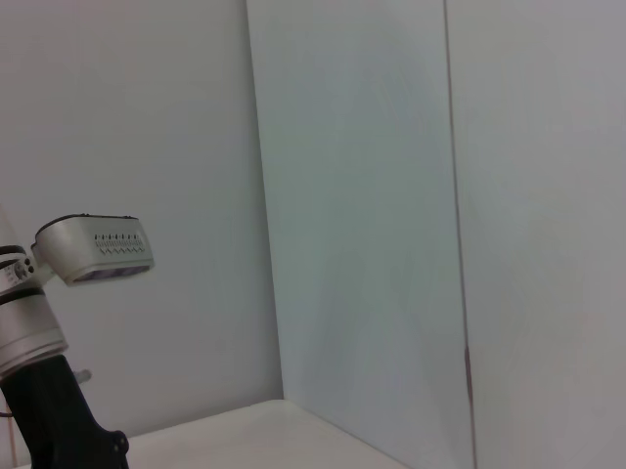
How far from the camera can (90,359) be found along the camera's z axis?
29.90 inches

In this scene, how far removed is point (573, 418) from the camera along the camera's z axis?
1.548 ft

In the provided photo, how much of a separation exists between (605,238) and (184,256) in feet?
1.821

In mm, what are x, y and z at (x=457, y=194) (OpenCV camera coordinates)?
(126, -39, 543)

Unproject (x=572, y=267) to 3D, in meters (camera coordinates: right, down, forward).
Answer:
(0.193, 0.023, 0.455)

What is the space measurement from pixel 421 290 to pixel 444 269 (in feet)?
0.145

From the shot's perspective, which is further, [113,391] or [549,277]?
[113,391]

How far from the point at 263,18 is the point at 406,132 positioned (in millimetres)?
332

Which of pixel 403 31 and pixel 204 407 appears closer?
pixel 403 31

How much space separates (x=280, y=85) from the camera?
789 mm

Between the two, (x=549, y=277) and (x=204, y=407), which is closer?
(x=549, y=277)

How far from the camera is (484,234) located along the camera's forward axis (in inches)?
20.53

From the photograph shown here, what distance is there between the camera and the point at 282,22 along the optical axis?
30.30 inches

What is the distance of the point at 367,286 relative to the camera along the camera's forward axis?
0.679 meters

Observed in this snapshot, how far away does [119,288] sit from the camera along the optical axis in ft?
2.547

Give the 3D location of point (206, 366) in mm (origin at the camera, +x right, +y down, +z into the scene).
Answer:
(-161, 185, 845)

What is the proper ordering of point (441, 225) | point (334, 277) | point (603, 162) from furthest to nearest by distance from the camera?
point (334, 277)
point (441, 225)
point (603, 162)

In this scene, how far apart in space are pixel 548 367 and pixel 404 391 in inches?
7.73

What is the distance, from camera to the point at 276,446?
75.6cm

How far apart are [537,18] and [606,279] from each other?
202 mm

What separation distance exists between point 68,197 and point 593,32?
1.982ft

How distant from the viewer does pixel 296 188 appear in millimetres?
785

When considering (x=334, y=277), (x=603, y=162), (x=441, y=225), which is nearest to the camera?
(x=603, y=162)
